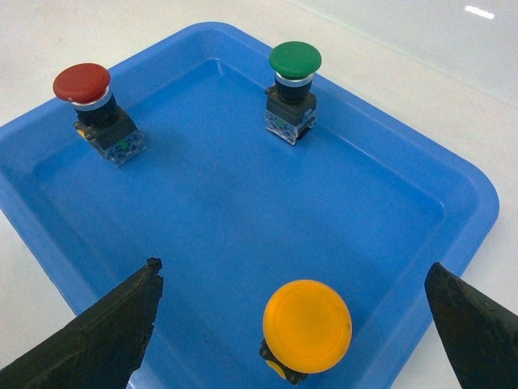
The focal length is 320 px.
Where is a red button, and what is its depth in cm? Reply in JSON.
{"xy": [82, 83], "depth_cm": 21.8}
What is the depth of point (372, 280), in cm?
22.0
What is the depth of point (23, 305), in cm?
21.3
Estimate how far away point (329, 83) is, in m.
0.281
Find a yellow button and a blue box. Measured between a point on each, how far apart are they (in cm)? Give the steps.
Yellow button: pixel (307, 327), depth: about 13.6 cm
Blue box: pixel (453, 173), depth: about 23.6 cm
Offset across the image: about 14.2 cm
Depth offset = 23.6 - 13.6 = 10.0 cm
Straight-line distance = sqrt(offset across the image^2 + depth offset^2) = sqrt(14.2^2 + 10.0^2) = 17.4 cm
